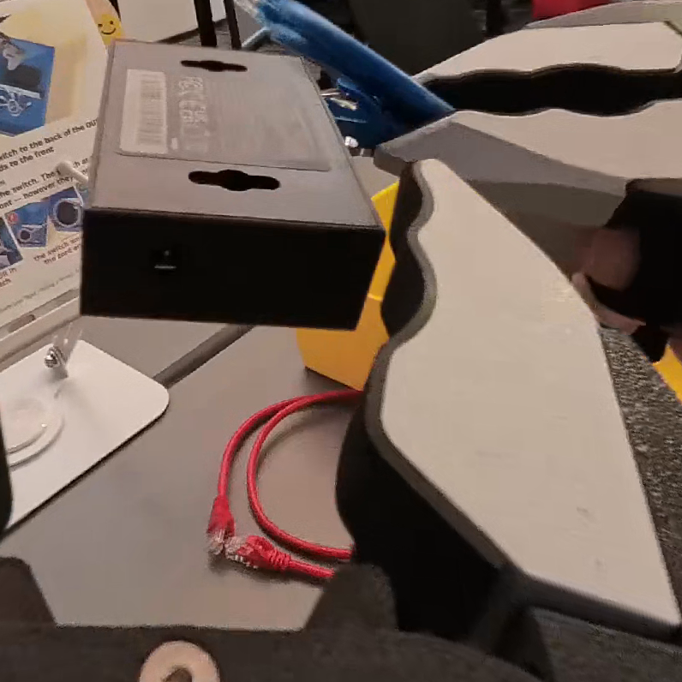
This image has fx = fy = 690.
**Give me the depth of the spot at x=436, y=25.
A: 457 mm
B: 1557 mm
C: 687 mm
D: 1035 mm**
B

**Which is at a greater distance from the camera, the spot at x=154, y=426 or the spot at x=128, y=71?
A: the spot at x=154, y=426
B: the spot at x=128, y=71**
A

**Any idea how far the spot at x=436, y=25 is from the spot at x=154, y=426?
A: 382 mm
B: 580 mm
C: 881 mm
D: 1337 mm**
D

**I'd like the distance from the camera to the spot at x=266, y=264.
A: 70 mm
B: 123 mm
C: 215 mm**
B

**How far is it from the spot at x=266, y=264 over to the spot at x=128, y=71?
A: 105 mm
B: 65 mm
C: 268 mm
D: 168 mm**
B

